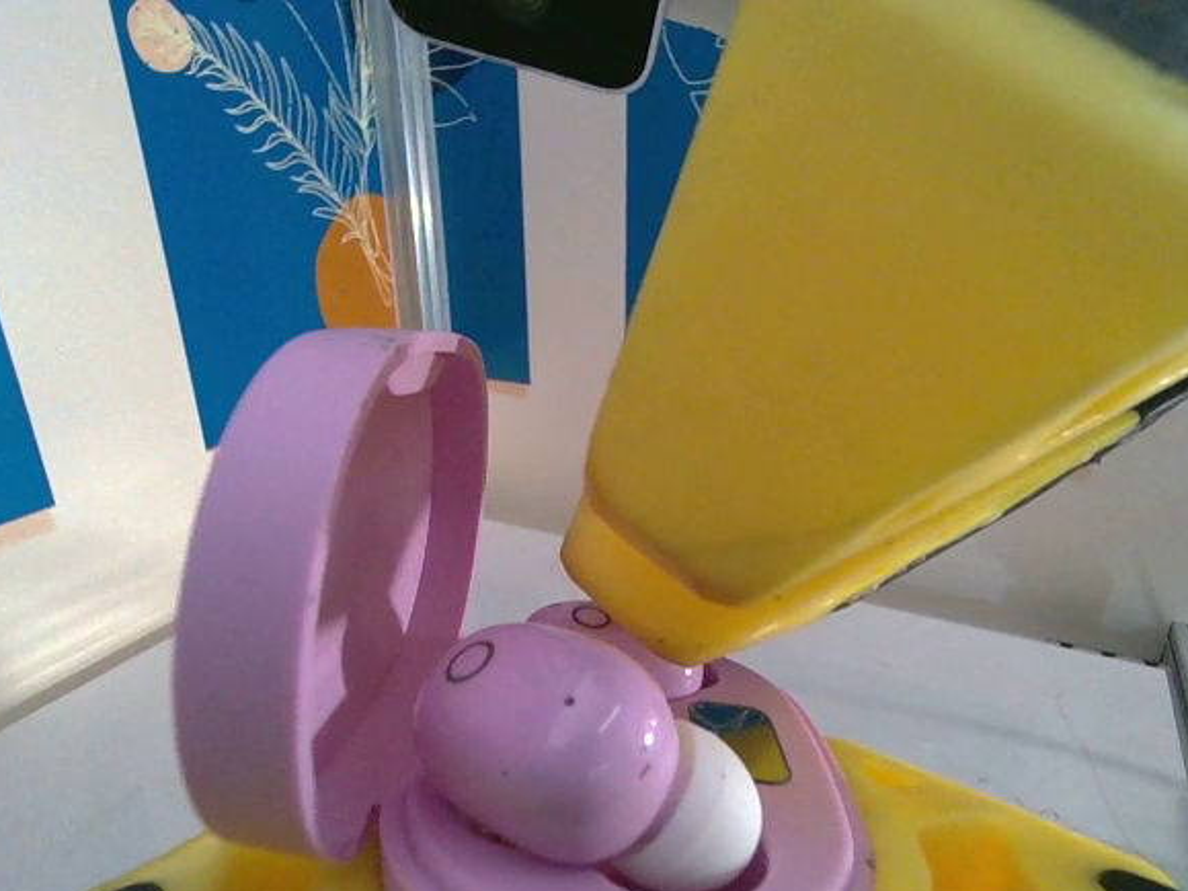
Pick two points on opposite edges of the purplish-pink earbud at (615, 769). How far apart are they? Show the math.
Actual size ≈ 3.2 cm
Edge pixels: (443, 657), (749, 857)
Apparent size = sqrt((749 - 443)^2 + (857 - 657)^2) = 366 px
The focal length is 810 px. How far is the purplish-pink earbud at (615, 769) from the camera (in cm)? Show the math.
Depth = focal length * actual size / apparent size = 810 * 3.2 / 366 = 7.1 cm
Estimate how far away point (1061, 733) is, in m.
0.527
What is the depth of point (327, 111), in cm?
72.8
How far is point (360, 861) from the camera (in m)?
0.074
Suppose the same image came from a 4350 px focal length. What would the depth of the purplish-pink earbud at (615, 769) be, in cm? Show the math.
Depth = focal length * actual size / apparent size = 4350 * 3.2 / 366 = 38.0 cm
